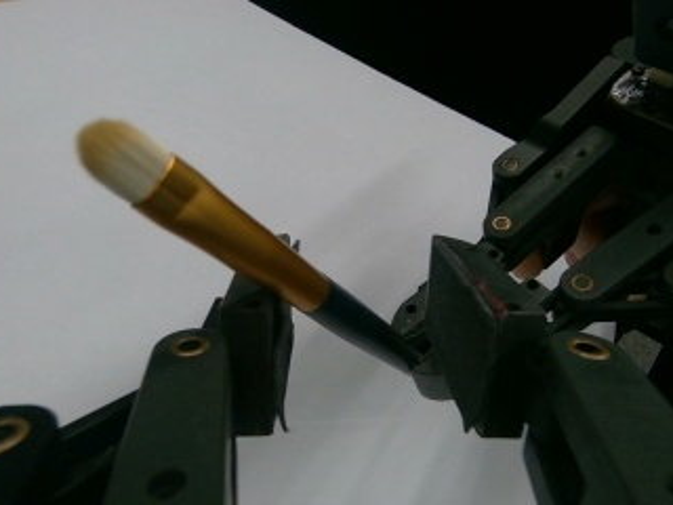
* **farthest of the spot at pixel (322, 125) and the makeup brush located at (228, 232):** The spot at pixel (322, 125)
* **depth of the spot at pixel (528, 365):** 7.2 cm
